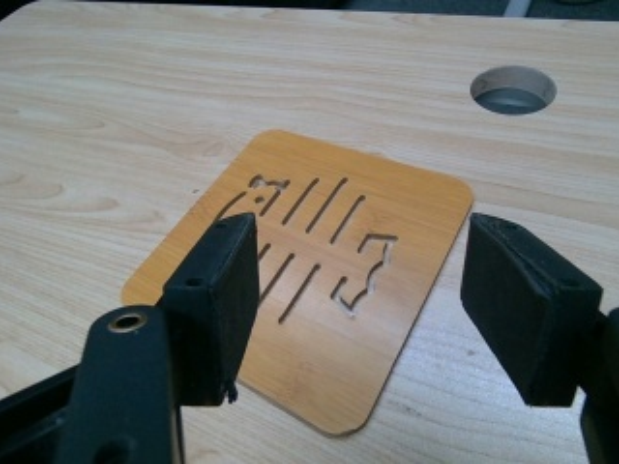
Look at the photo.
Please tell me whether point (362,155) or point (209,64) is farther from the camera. point (209,64)
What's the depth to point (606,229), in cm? 18.9
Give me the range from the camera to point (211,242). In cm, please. 9.2
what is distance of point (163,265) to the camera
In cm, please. 22.6
